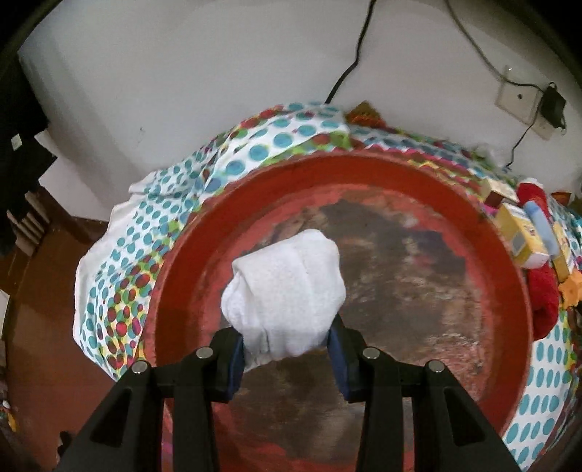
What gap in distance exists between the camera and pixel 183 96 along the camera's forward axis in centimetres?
32.5

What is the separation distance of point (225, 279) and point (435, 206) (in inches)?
8.92

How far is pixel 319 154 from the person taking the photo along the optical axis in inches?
8.15

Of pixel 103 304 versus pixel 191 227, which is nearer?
pixel 191 227

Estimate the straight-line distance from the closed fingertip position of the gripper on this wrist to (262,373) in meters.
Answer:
0.058

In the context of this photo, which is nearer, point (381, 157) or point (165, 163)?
point (381, 157)

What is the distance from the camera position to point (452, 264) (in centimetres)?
17.4

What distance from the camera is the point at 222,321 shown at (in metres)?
0.165

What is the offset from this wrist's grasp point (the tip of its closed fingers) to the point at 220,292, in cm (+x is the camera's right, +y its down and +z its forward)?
(-5.5, 0.0, 4.7)

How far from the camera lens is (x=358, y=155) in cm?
20.4

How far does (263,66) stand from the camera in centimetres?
26.4

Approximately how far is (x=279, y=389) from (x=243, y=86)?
0.420 meters

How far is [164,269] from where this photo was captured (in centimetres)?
15.0

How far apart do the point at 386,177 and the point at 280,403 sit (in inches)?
9.09

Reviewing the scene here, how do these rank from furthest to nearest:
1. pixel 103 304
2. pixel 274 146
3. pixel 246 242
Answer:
pixel 103 304
pixel 274 146
pixel 246 242

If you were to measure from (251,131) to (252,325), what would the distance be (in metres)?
0.266

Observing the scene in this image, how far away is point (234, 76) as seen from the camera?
0.284 m

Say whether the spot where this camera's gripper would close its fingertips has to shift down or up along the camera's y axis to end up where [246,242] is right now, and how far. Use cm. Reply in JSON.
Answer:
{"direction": "up", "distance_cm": 4.2}

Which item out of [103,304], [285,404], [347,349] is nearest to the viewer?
[347,349]

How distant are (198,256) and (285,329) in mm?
116

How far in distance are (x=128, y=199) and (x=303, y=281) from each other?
88.8 cm

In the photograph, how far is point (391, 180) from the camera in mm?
213

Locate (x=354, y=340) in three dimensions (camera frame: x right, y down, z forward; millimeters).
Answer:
(28, 37, 84)

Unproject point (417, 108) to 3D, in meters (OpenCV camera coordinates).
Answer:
(0.208, -0.228, 0.258)

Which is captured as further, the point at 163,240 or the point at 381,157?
the point at 163,240

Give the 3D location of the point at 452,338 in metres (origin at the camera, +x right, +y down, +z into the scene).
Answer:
(0.140, 0.075, 0.140)

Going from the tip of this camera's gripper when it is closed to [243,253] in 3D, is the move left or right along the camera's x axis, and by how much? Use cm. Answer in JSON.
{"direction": "left", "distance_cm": 3.9}
